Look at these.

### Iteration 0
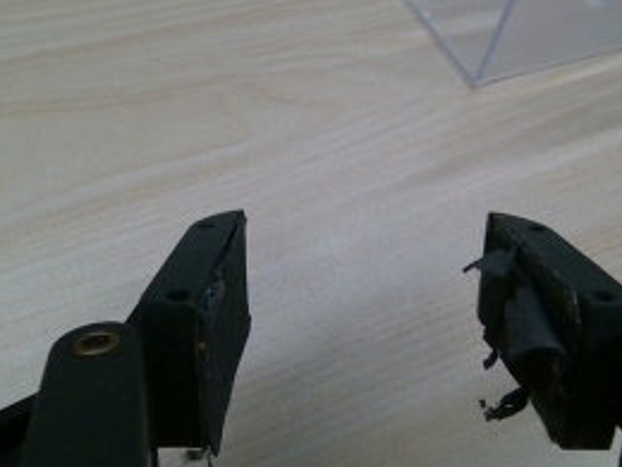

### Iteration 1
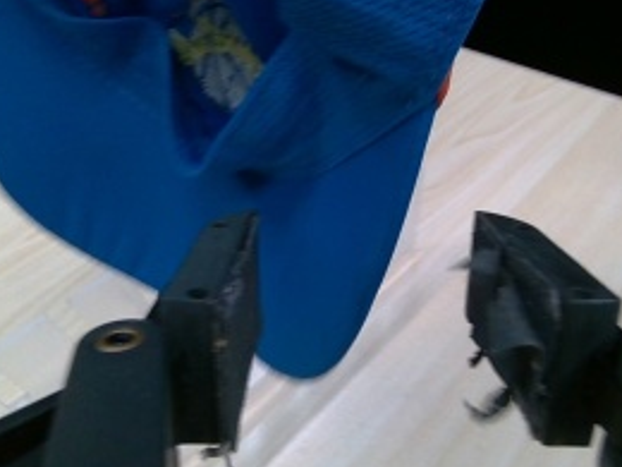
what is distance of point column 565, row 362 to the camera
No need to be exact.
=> 74 mm
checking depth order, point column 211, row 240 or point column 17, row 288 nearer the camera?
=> Point column 211, row 240
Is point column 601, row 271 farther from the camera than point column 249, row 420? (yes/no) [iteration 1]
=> Yes
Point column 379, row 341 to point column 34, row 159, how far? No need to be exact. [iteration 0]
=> 112 mm
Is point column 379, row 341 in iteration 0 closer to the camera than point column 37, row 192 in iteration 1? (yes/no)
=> Yes
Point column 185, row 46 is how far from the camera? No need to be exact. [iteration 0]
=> 182 mm
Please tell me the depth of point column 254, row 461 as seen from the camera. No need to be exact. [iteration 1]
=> 245 mm
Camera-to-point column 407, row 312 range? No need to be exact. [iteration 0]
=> 134 mm
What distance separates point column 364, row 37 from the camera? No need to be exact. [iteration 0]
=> 190 mm
